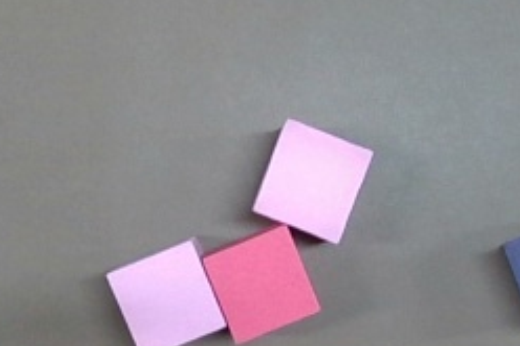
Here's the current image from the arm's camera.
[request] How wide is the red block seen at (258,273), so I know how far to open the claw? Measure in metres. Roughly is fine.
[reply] 0.06 m
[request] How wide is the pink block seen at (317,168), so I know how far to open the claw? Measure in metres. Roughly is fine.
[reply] 0.06 m
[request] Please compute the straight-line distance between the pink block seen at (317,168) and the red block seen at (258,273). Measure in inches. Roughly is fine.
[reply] 3 in
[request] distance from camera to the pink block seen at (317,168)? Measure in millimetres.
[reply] 512 mm
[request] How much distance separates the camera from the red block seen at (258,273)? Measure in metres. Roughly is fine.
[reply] 0.52 m
